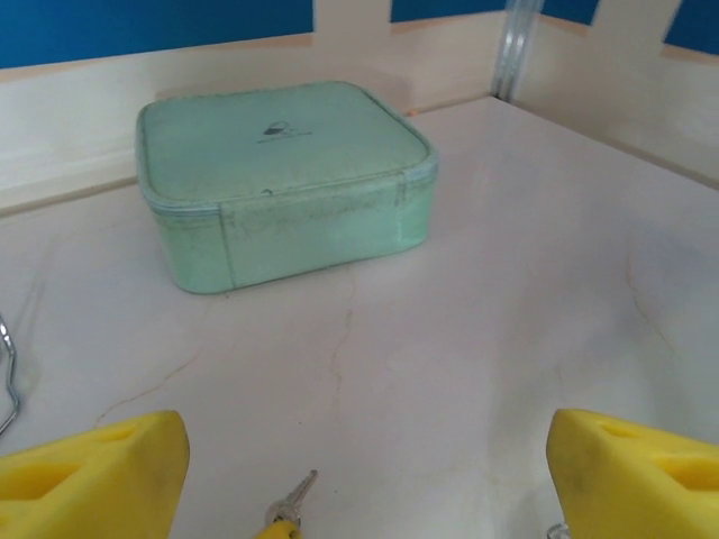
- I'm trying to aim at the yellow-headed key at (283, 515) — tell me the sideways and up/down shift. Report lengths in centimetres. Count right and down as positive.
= -4.5, 15.6
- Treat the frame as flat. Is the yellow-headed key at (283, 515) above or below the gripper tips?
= below
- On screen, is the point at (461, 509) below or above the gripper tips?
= below
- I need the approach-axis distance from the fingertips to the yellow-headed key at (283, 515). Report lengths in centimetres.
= 9.0
